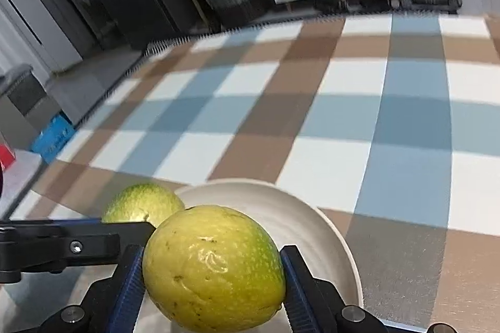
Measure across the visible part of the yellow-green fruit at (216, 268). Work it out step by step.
Real span ≈ 4.8 cm
Edge pixels: (145, 285), (279, 255)
Span in the image = sqrt((279 - 145)^2 + (285 - 255)^2) = 137 px
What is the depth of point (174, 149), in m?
0.337
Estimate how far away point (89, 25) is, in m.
2.420
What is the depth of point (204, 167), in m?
0.296
